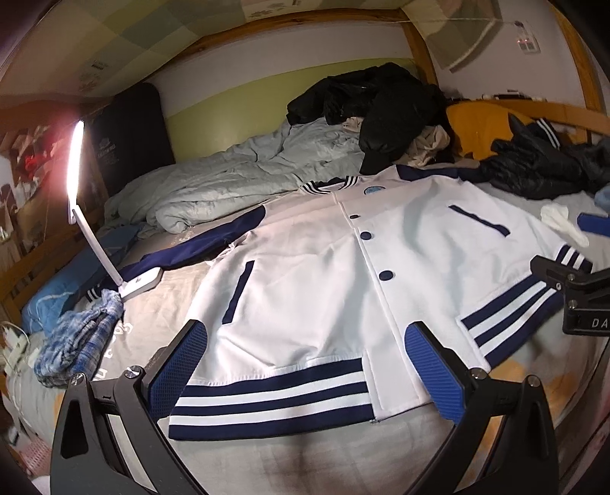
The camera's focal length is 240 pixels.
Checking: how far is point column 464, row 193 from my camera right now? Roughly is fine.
around 39 cm
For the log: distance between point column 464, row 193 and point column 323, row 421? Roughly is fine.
around 48 cm
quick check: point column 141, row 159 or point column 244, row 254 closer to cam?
point column 244, row 254
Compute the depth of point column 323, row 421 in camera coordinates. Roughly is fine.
around 15 cm
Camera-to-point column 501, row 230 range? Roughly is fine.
around 25 cm
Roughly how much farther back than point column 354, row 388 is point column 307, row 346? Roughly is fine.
around 4 cm
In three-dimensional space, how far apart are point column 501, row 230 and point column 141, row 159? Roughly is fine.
around 143 cm
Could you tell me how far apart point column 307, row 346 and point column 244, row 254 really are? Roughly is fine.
around 28 cm
